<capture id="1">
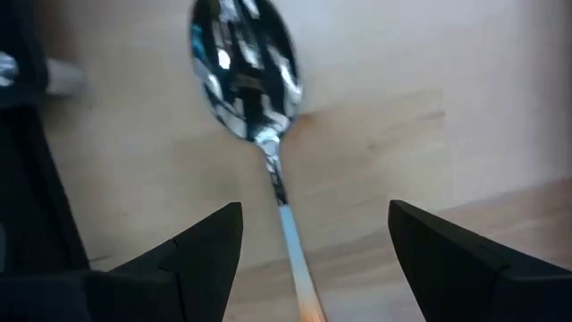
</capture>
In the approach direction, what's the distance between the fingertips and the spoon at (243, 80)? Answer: It's 0.011 m.
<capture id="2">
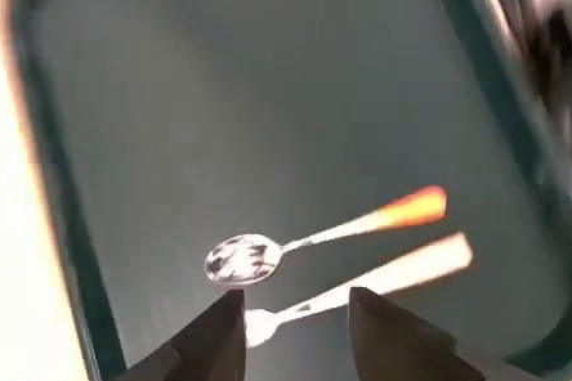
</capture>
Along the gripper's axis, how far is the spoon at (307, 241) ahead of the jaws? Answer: Roughly 0.195 m.
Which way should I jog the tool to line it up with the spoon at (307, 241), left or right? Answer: Right for the spoon at (307, 241).
